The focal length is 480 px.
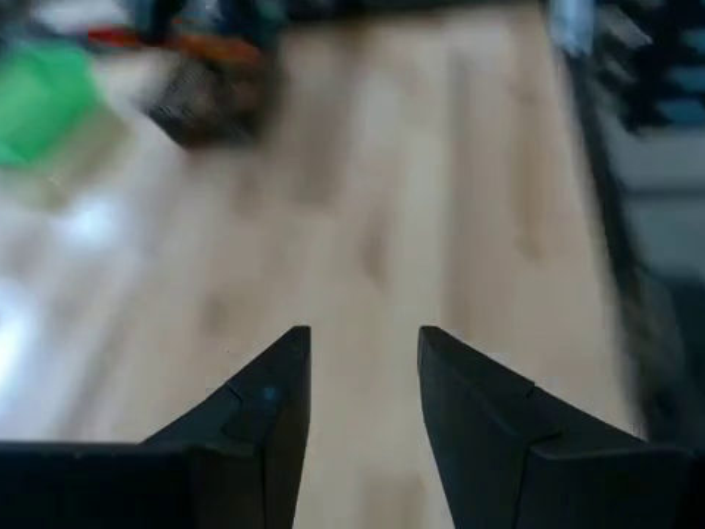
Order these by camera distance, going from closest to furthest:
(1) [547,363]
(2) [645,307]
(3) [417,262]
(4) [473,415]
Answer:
(4) [473,415], (2) [645,307], (1) [547,363], (3) [417,262]

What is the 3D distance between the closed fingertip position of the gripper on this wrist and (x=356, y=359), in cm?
18.6

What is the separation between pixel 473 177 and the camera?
372 mm

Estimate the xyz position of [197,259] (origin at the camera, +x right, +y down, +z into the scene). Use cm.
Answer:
(-12.1, -0.4, 36.6)

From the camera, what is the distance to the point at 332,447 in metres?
0.26

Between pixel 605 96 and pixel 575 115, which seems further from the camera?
pixel 605 96

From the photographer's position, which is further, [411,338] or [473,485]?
[411,338]

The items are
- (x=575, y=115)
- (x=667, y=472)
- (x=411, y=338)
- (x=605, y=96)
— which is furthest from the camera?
(x=605, y=96)

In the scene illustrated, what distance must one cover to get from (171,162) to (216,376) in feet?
0.80

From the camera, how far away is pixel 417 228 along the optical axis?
1.145 feet

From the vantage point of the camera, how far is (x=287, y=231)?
14.49 inches

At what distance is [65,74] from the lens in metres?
0.50

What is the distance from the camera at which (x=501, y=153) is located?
38.3 centimetres

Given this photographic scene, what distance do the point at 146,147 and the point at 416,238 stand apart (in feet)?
0.99

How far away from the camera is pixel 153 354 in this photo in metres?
0.32

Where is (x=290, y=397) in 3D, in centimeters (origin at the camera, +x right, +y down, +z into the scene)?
(-0.9, 2.0, 7.0)

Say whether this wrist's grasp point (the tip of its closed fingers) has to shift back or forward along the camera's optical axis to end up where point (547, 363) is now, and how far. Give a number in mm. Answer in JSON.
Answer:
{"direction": "forward", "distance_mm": 162}

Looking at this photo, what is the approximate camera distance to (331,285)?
0.33 m

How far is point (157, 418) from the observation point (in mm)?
288

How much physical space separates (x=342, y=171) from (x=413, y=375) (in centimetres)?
19.2

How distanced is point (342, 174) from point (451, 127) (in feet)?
0.34

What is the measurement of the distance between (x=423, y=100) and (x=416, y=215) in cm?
14.4

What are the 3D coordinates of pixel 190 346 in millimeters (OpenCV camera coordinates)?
(-110, 55, 317)

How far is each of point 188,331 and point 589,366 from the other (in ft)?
0.82

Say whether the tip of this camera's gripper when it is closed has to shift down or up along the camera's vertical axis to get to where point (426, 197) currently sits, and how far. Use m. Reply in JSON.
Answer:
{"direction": "up", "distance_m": 0.071}

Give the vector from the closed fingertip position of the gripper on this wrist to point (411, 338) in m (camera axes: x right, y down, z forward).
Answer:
(0.032, 0.026, 0.184)

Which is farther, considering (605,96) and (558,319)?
(605,96)
